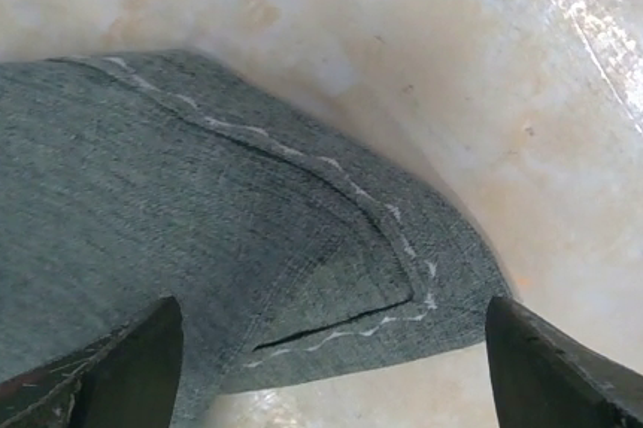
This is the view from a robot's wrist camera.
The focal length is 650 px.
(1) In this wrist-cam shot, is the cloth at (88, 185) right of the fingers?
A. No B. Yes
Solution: A. No
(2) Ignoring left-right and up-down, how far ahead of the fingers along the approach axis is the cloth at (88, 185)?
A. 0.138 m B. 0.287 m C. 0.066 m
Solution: C. 0.066 m
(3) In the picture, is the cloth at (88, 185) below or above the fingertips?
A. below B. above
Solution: B. above
